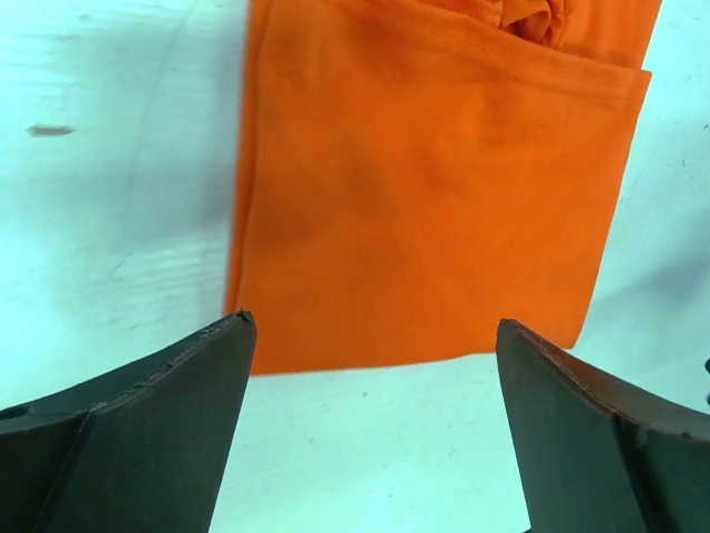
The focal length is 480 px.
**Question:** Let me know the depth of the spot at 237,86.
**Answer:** 19.8 cm.

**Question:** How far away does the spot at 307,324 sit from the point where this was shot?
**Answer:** 23.6 cm.

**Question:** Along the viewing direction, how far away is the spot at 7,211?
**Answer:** 18.1 cm.

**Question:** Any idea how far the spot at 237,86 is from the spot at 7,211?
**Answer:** 9.6 cm.

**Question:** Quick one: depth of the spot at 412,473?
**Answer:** 32.1 cm.

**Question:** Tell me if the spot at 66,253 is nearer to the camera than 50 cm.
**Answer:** Yes.

